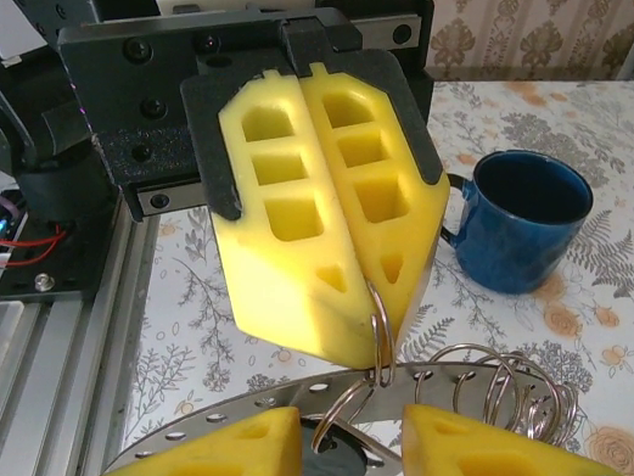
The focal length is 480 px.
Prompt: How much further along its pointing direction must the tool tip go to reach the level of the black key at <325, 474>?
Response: roughly 0.3in

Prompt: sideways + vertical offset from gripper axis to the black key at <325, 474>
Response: left by 0.2in, down by 0.9in

